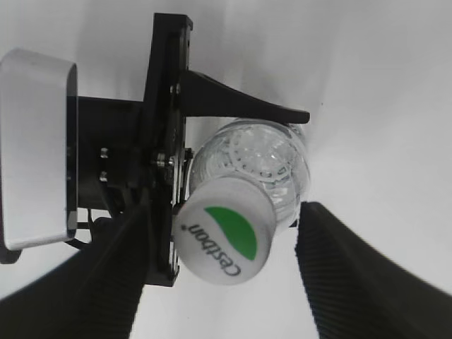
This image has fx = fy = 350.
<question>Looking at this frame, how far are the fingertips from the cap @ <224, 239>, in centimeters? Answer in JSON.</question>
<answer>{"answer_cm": 1.7}</answer>
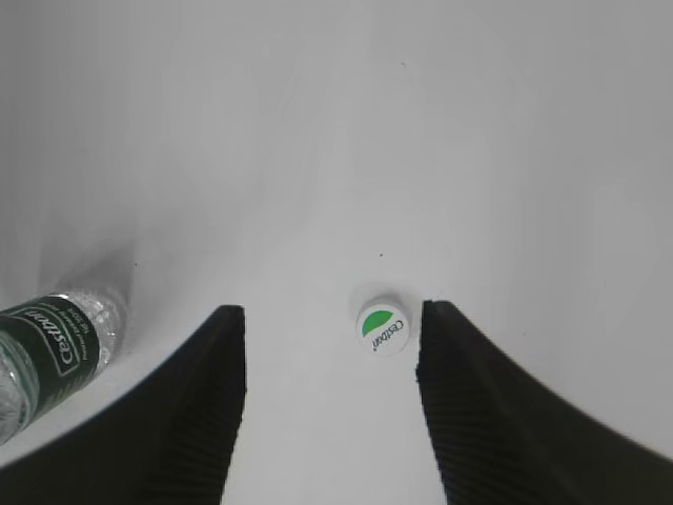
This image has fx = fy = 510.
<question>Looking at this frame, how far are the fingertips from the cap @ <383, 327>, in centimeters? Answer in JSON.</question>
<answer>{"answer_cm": 17.3}</answer>
